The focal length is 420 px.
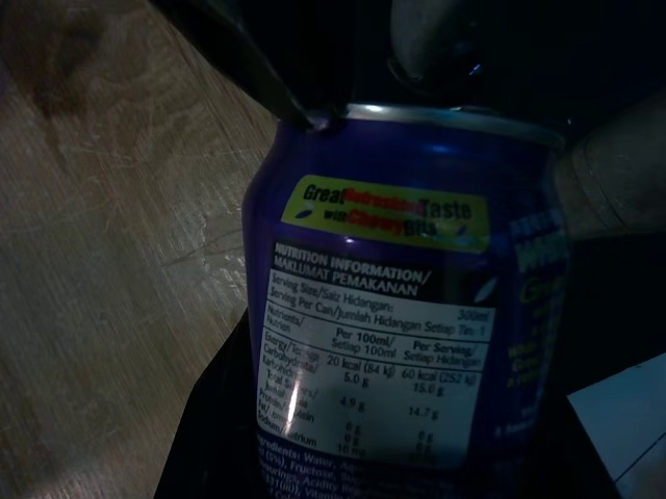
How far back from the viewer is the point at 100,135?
0.16 m

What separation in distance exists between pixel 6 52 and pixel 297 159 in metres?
0.18

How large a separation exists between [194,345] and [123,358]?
0.03 meters

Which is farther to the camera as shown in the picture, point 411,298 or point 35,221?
point 35,221

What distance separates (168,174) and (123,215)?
0.98 inches

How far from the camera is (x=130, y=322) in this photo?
0.16 m

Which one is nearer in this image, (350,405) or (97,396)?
(350,405)

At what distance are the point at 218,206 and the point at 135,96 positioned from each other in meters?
0.06

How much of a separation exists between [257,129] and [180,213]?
44mm

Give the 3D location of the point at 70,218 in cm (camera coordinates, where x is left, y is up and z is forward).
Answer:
(10.8, 1.3, 16.6)

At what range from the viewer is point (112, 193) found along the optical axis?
16.3cm

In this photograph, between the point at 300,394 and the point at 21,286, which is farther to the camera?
the point at 21,286

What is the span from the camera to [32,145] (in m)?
0.17

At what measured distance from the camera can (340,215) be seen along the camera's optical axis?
5.6 centimetres

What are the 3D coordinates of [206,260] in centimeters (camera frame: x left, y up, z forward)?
(4.9, -0.3, 15.7)

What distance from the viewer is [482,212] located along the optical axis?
0.06m

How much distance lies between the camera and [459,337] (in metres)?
0.06

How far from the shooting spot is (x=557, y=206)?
0.06 m

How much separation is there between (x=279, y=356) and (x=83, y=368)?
0.473 feet

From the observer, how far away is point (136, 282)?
161 millimetres

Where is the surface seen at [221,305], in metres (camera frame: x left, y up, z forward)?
(0.043, -0.020, 0.156)
